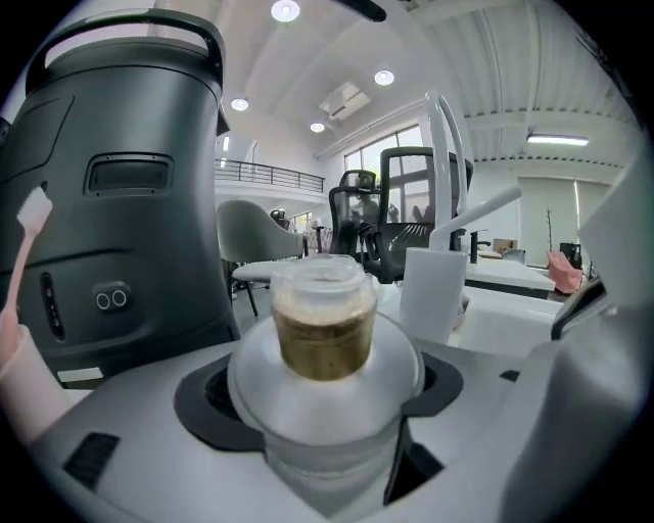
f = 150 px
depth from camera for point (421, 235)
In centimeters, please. 67
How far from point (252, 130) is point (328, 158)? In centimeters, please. 334
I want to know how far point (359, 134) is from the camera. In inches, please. 177
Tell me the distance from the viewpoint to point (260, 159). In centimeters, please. 487
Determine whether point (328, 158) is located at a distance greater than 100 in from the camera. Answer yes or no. Yes.
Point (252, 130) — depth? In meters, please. 4.25
